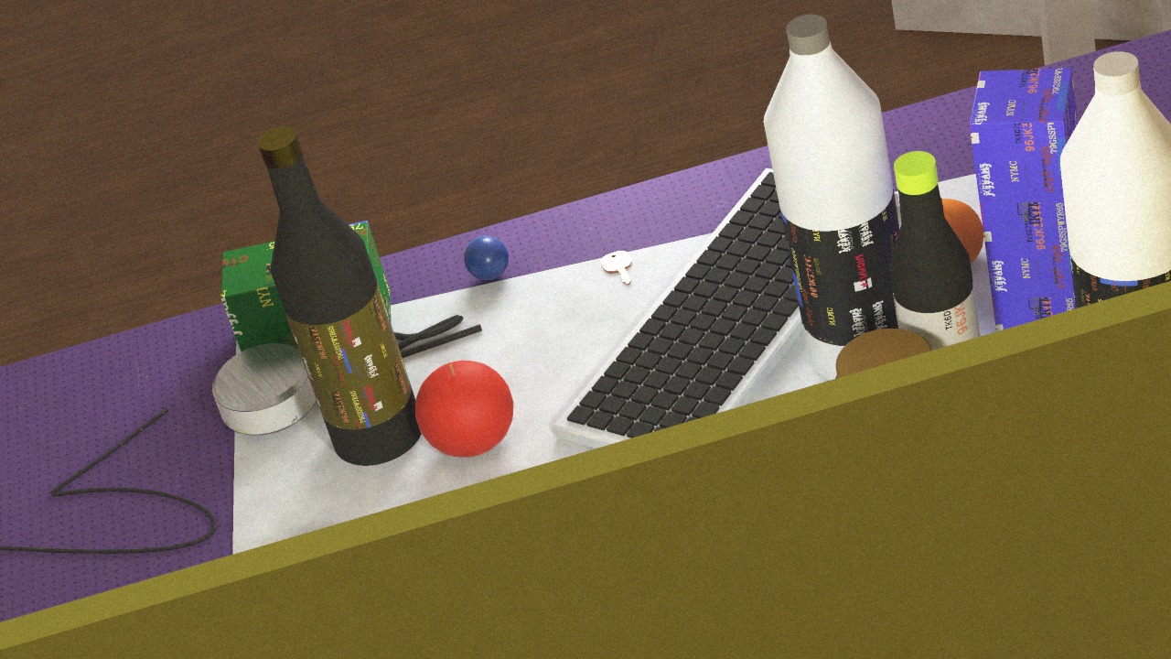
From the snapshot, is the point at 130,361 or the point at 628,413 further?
the point at 130,361

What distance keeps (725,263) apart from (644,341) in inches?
4.42

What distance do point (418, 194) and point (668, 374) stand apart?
1.733 meters

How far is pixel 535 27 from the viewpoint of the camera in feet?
13.113

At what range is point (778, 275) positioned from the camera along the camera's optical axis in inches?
82.08

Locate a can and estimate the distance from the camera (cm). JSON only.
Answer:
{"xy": [263, 389], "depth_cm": 207.8}

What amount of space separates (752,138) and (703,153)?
0.247ft

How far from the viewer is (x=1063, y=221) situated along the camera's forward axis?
6.211 ft

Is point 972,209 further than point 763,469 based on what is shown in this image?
Yes

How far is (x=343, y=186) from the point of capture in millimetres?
3760

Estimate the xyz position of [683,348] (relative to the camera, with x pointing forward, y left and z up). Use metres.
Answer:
(2.038, -0.080, -0.015)

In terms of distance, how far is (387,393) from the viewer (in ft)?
6.545

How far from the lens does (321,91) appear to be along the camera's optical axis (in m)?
3.979

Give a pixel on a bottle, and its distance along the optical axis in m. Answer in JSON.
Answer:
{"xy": [832, 194], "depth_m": 1.868}

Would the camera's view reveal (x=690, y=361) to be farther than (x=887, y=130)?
No

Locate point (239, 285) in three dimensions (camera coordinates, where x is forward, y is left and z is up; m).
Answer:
(2.123, 0.294, 0.038)

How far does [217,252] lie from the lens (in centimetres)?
369.4

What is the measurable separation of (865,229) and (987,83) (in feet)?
0.468

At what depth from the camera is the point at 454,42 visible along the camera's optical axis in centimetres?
401.1
